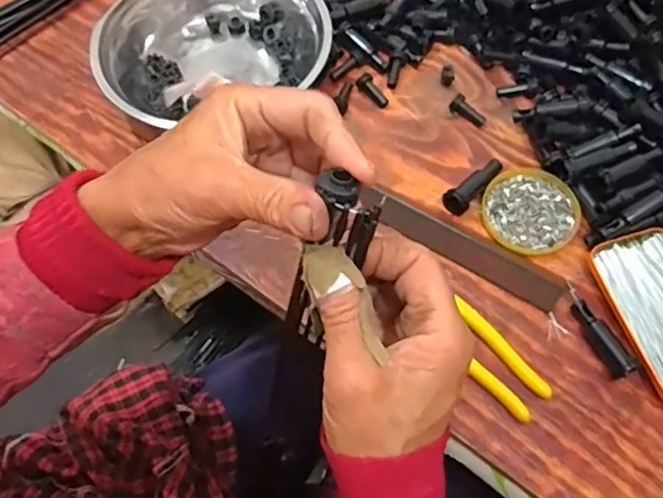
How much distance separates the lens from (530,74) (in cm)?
59.3

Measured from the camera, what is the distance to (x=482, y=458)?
44.7cm

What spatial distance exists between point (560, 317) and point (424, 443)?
0.279 m

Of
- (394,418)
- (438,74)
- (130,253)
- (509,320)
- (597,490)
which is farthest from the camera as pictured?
(438,74)

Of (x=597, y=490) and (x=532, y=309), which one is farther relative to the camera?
(x=532, y=309)

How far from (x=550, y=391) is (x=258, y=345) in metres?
0.300

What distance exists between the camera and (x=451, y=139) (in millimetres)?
573

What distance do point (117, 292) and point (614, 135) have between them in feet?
1.480

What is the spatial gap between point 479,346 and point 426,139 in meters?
0.214

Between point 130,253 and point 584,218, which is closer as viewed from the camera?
point 130,253

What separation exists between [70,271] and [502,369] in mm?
325

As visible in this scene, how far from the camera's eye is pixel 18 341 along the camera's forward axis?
1.099ft

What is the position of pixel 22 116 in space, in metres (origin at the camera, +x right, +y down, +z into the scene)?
(-0.317, -0.136, 0.603)

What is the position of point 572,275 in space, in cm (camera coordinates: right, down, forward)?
(21.0, 2.3, 51.1)

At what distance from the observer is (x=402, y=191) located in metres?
0.547

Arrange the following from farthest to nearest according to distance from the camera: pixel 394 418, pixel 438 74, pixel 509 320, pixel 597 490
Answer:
pixel 438 74 → pixel 509 320 → pixel 597 490 → pixel 394 418

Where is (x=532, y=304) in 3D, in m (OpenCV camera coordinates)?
(0.170, 0.047, 0.496)

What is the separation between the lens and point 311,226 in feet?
0.810

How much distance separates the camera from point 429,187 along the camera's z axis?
55.1 cm

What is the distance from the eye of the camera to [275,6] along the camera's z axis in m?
0.623

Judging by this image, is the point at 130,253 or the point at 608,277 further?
the point at 608,277

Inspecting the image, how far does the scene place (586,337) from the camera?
483 millimetres
